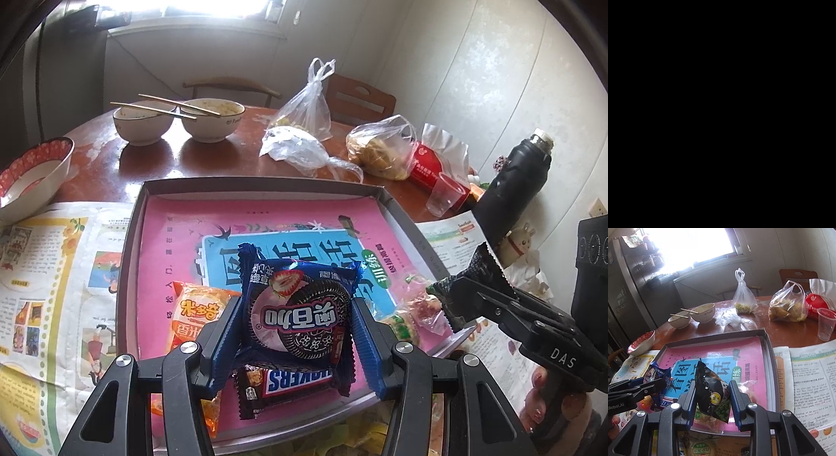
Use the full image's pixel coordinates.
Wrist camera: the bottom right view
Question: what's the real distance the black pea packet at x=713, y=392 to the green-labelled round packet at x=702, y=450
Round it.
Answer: Best guess: 11 centimetres.

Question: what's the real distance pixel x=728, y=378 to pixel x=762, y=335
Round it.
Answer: Best guess: 13 centimetres.

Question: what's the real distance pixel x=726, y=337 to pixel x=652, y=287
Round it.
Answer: Best guess: 93 centimetres.

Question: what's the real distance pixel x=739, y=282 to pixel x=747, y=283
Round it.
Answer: Best guess: 84 centimetres.

